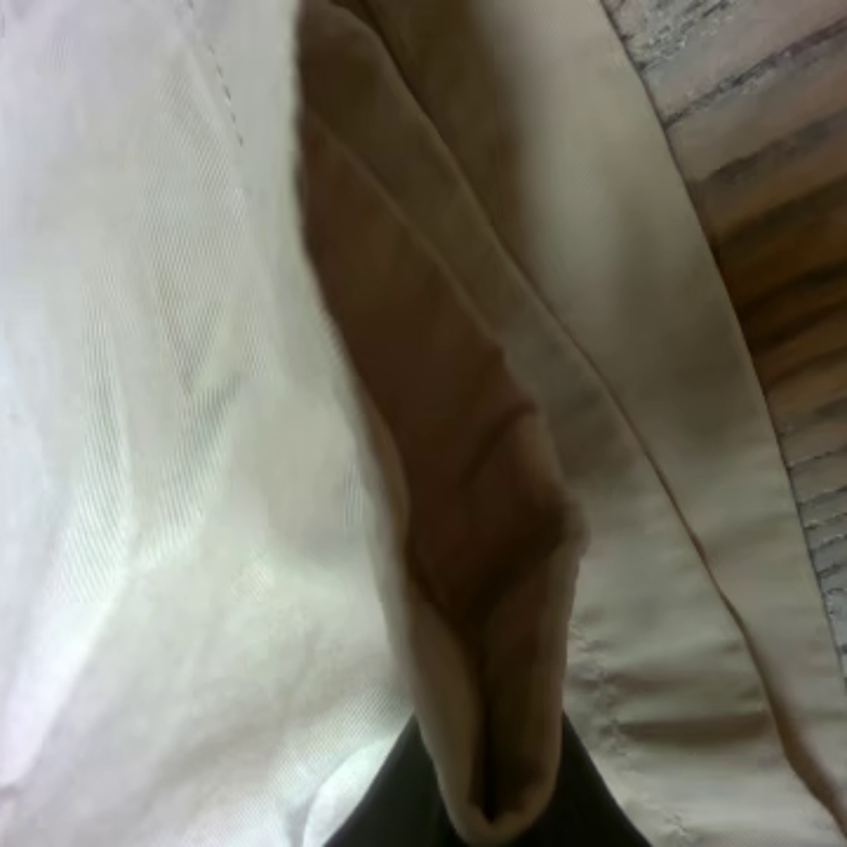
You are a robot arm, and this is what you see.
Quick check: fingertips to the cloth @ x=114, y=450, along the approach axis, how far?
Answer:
~73 millimeters
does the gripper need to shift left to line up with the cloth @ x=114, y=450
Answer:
yes
